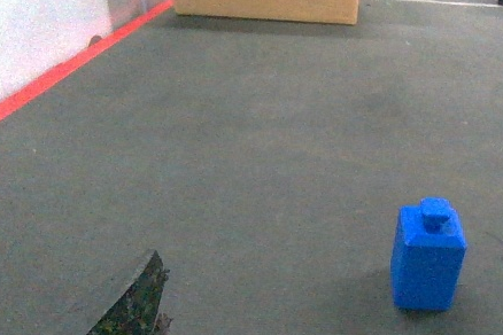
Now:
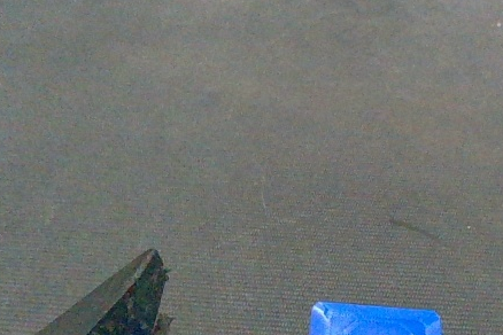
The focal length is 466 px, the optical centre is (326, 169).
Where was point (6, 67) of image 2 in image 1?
[163, 138]
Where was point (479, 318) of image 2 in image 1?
[472, 248]
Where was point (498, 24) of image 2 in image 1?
[465, 122]
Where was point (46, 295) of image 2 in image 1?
[235, 240]
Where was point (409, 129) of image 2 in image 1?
[420, 171]
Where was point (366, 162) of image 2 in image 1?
[399, 185]
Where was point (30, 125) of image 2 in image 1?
[192, 167]
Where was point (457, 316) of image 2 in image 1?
hidden
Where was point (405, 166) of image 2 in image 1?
[422, 188]
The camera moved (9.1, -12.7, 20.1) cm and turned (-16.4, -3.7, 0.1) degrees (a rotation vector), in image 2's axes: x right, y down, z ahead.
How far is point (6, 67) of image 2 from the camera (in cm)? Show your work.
Same point in image 1: (163, 138)
Lens distortion: small
With the camera's turn undone = (163, 138) rotated by (16.4, 3.7, -0.1) degrees = (187, 0)
Shift in x = 187 - 6 = 181 px
Pixels from centre = 187 - 326 = -139 px
Depth = (focal length × move right - pixels from centre × move ahead) / shift = (466 × 9.1 - (-139) × 20.1) / 181 = (4240.6 - (-2793.9)) / 181 = 7034.5 / 181 = 38.9 cm
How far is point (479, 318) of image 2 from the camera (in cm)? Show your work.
Same point in image 1: (472, 248)
Lens distortion: small
With the camera's turn undone = (472, 248) rotated by (16.4, 3.7, -0.1) degrees = (505, 114)
Shift in y = 114 - 318 = -204 px
Pixels from centre = 114 - 169 = -55 px
Depth = (focal length × move down - pixels from centre × move ahead) / shift = (466 × (-12.7) - (-55) × 20.1) / (-204) = (-5918.2 - (-1105.5)) / (-204) = -4812.7 / (-204) = 23.6 cm
